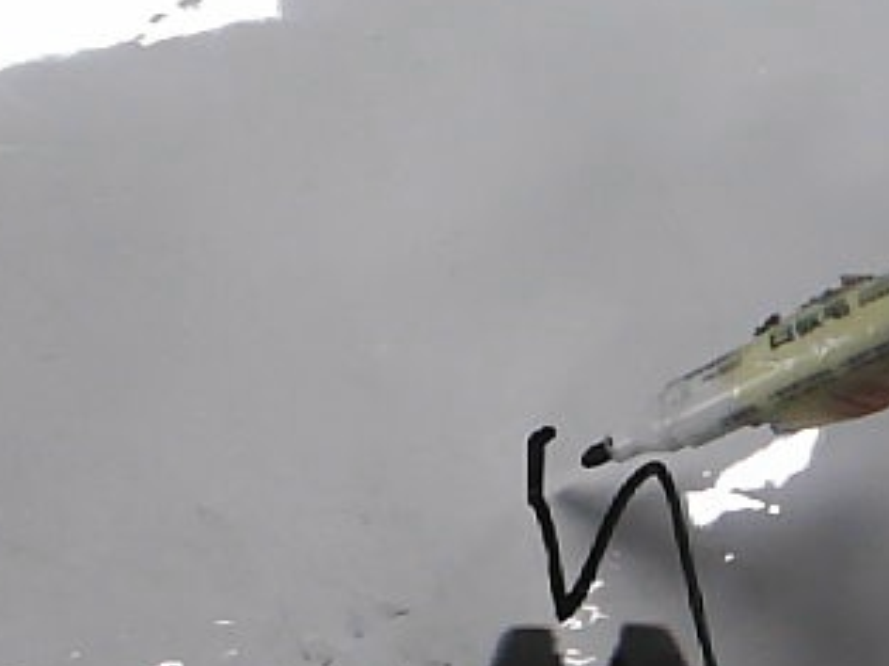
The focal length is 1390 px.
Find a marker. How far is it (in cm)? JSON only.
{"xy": [825, 362], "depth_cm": 28.2}
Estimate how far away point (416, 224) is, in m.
0.313
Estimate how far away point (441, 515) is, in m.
0.298
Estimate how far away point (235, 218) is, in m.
0.288
